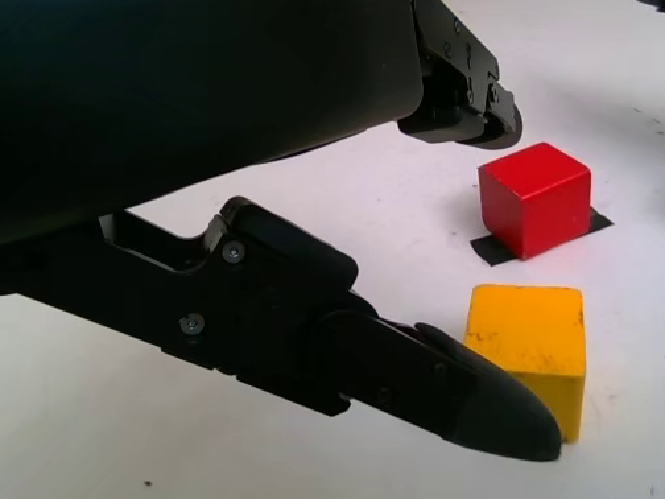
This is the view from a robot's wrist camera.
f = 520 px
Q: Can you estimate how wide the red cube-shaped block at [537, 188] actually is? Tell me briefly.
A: 0.067 m or so.
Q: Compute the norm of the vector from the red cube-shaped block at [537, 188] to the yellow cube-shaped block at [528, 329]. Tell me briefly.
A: Around 0.102 m.
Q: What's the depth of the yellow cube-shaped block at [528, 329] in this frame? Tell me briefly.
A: Somewhere near 0.205 m.
